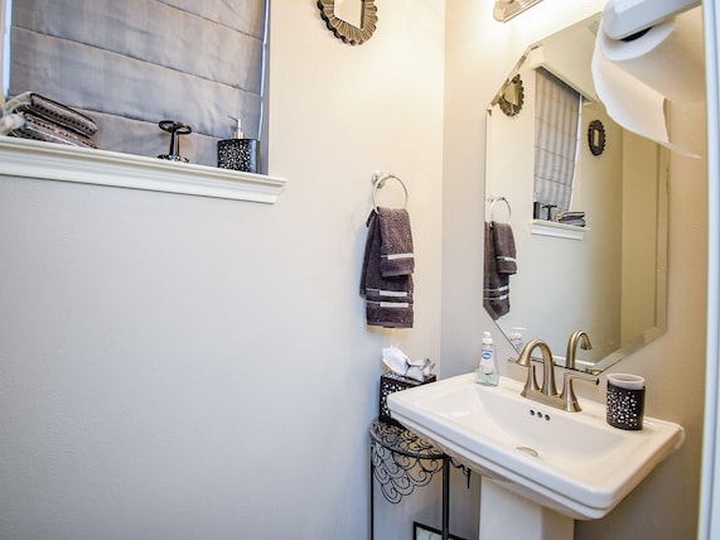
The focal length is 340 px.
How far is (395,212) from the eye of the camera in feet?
4.26

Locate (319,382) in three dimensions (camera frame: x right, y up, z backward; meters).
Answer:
(-0.14, -0.40, -1.21)

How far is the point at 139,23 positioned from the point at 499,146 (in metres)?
1.24

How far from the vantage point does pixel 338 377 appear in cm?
126

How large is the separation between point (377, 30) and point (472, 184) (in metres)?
0.70

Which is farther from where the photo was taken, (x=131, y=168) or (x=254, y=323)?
(x=254, y=323)

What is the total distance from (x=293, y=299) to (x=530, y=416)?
2.66 feet

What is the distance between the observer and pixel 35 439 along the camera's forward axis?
31.2 inches

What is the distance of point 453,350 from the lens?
1.47 meters

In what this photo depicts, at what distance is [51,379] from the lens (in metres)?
0.81

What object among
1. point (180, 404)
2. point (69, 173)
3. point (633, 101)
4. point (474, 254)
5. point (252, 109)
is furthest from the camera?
point (474, 254)

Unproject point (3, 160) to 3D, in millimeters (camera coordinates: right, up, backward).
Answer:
(-797, 243, -743)

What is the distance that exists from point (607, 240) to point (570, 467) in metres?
0.64

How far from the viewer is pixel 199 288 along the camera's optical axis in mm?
987

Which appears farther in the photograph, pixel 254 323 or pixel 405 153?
pixel 405 153

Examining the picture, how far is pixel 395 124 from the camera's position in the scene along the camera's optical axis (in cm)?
138

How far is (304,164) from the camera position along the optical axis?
1.16 m

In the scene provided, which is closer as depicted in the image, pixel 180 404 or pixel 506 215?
pixel 180 404

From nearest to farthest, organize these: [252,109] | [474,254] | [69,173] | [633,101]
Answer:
[633,101] → [69,173] → [252,109] → [474,254]

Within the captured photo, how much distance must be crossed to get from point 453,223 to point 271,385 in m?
0.96

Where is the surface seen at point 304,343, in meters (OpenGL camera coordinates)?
(-0.19, -0.25, -1.18)

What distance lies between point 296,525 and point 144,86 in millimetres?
1479

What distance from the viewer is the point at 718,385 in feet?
1.02
